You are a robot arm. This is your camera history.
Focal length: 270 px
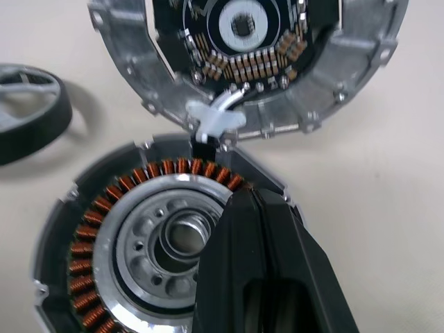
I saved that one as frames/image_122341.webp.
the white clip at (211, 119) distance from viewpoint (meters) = 0.109
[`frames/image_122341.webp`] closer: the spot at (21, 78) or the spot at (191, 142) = spot at (191, 142)
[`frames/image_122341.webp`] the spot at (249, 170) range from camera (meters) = 0.114
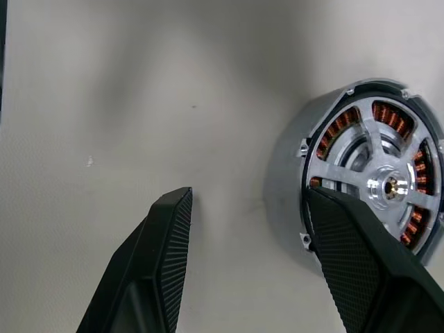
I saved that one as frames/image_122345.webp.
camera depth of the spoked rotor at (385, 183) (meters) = 0.108
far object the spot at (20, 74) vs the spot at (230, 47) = spot at (230, 47)
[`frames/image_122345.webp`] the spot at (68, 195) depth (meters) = 0.097
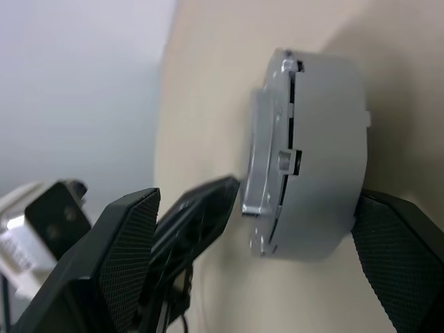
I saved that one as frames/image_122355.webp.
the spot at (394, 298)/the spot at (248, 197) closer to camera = spot at (394, 298)
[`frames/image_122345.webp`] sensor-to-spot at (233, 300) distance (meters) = 0.113
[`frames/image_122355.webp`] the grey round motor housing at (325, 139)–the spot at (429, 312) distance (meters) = 0.048
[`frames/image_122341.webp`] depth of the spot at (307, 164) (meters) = 0.137
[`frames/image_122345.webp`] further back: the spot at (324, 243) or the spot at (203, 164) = spot at (203, 164)
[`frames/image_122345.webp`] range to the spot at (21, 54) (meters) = 0.092
